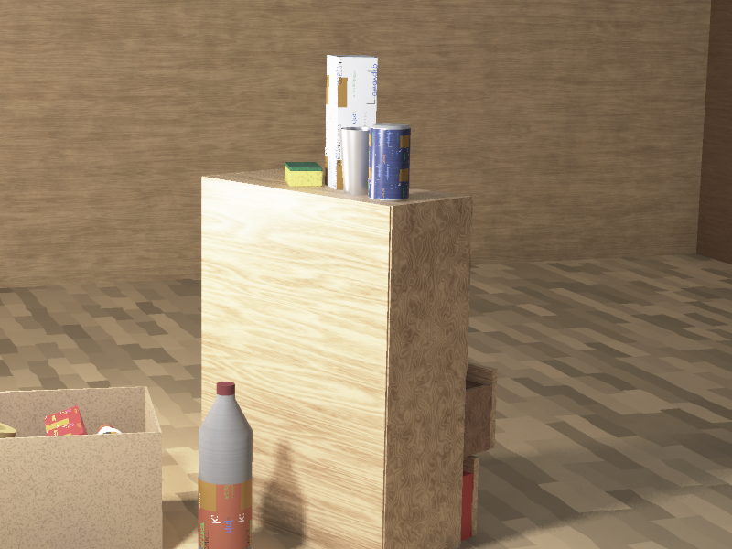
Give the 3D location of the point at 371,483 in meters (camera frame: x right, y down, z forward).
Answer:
(0.010, 0.342, 2.580)

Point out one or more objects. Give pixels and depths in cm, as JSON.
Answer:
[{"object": "cup", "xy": [355, 159], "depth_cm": 258.2}, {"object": "sponge", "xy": [303, 174], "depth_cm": 268.2}]

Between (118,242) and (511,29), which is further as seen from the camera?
(511,29)

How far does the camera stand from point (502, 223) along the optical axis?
214.46 inches

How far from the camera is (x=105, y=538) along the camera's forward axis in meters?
2.607

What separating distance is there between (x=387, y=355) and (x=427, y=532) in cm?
34.0

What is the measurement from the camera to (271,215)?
268.0 centimetres

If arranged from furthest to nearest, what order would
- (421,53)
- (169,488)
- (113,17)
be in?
(421,53), (113,17), (169,488)

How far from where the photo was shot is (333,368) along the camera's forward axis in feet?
8.575

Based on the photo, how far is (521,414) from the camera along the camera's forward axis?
355.9 centimetres

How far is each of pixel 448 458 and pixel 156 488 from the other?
491mm

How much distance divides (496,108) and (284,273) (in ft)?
9.204

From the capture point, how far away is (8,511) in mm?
2563

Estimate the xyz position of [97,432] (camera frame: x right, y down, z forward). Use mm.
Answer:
(-490, 288, 2874)

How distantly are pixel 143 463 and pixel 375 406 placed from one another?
0.398 meters

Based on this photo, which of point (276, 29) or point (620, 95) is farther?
point (620, 95)

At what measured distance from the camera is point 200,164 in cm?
502.4

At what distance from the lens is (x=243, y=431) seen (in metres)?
2.542
